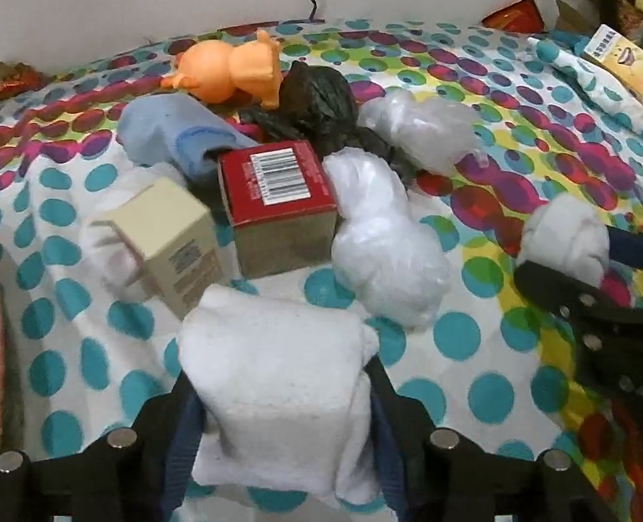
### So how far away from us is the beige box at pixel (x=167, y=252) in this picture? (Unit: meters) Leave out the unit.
0.125

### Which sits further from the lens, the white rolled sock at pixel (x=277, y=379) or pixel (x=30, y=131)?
pixel (x=30, y=131)

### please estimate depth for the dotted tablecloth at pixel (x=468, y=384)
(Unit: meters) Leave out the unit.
0.163

